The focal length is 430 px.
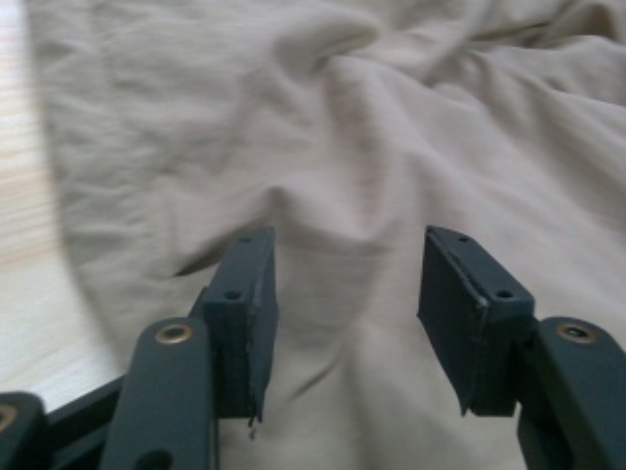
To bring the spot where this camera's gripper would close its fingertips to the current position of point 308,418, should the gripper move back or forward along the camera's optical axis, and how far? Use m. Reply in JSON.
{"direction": "back", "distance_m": 0.023}

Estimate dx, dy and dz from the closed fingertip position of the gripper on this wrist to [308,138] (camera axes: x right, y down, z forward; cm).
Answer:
(-1.1, -4.6, 5.4)

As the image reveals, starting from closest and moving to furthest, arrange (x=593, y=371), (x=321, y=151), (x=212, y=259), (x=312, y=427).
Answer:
(x=593, y=371)
(x=312, y=427)
(x=212, y=259)
(x=321, y=151)

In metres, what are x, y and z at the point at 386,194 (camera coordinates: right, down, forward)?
(0.026, -0.014, 0.152)

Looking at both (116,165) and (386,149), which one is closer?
(116,165)

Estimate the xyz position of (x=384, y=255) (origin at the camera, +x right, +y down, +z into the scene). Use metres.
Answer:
(0.022, 0.006, 0.129)

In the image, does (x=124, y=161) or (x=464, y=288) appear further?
(x=124, y=161)

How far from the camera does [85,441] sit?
0.199 feet

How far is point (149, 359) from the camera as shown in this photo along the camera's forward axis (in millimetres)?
63

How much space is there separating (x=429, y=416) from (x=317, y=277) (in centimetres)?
4.4

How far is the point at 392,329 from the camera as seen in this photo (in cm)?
10.8

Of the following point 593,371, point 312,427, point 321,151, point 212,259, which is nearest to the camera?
point 593,371

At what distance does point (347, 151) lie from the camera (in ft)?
0.55

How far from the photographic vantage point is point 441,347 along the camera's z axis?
0.09 m

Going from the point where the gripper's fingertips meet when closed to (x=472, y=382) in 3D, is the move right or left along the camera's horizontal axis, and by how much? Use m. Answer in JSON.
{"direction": "right", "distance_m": 0.019}

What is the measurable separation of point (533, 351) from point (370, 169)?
0.345ft

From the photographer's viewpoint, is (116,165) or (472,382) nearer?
(472,382)

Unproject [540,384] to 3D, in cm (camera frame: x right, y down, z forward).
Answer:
(3.5, 2.3, 6.5)

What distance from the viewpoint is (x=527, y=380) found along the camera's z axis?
0.07m

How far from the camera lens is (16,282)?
11.7 centimetres

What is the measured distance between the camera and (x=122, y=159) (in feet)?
0.41

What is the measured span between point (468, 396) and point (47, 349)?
10.3cm

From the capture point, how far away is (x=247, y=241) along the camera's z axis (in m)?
0.09

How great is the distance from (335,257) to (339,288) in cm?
1.0

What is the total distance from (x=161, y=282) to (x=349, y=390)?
50 millimetres

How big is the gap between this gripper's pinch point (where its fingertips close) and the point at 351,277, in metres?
0.007

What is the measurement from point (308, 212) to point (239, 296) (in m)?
0.06
